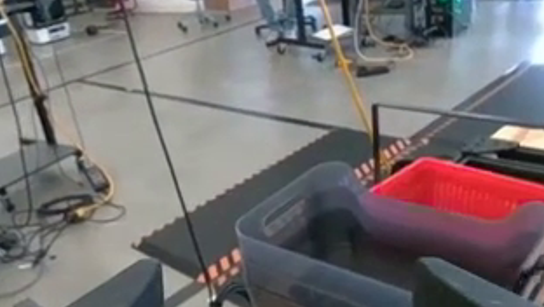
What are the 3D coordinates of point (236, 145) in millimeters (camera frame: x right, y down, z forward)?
(-231, -48, 3583)

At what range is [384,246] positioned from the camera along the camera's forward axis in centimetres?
51.0

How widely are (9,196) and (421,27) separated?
12.369ft

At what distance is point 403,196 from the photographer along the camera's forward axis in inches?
23.99

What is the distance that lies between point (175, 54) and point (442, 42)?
263.8cm

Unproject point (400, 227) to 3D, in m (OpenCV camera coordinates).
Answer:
(0.110, 0.064, 0.490)

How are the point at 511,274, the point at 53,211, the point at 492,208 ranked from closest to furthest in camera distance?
the point at 511,274 → the point at 492,208 → the point at 53,211

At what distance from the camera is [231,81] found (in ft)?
16.168

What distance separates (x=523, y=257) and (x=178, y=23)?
649.2cm

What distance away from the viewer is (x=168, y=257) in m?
2.455

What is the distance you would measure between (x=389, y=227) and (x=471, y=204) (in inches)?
5.48

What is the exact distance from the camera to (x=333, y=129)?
361.2 cm

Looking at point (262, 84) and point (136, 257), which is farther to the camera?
point (262, 84)

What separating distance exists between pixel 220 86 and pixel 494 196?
431.7 cm

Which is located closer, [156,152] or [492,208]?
[492,208]

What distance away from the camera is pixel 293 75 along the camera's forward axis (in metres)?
4.840

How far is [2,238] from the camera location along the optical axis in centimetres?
278.3

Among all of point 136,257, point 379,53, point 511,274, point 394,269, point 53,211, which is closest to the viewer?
point 511,274

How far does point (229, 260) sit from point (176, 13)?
192.79 inches

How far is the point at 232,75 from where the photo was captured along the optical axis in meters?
5.099

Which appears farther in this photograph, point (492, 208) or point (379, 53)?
point (379, 53)

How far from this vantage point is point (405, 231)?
48.6 centimetres

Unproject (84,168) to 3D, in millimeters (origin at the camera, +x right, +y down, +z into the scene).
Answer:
(-1166, 92, 3443)
